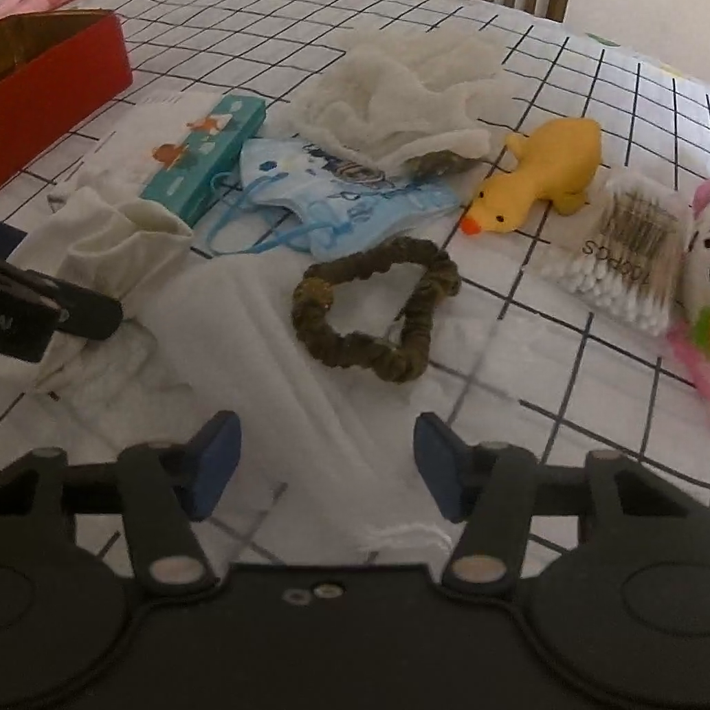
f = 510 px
(1) If the arm must approach the yellow duck toy at x=561, y=156 from the side without crossing over the brown scrunchie at x=401, y=363 in the image, should it come from the right or left?
A: left
B: right
Solution: B
(2) If the yellow duck toy at x=561, y=156 were nudged slightly to the left from the camera's view, would the yellow duck toy at x=561, y=156 and the brown scrunchie at x=401, y=363 end up closer together or further apart?
A: closer together
B: further apart
Solution: A
(3) Scanning the photo from top to bottom, do you reach the brown scrunchie at x=401, y=363 before the yellow duck toy at x=561, y=156?
A: no
B: yes
Solution: A
